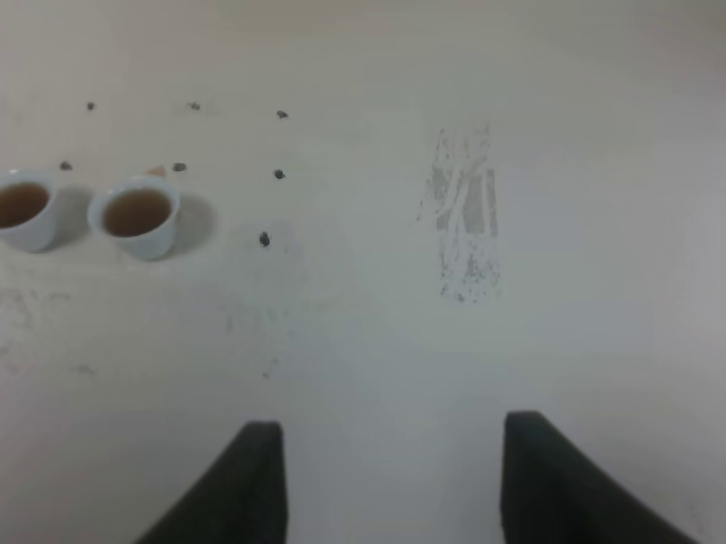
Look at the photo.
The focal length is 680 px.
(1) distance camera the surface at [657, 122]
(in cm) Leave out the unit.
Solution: 54.1
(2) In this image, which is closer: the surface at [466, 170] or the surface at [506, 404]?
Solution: surface at [506, 404]
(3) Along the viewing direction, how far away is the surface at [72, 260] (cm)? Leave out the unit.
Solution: 47.8
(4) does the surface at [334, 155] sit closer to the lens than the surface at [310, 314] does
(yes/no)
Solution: no
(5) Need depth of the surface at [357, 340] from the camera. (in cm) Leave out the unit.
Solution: 42.6
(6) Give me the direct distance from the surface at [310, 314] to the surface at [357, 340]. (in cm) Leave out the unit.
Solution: 3.7
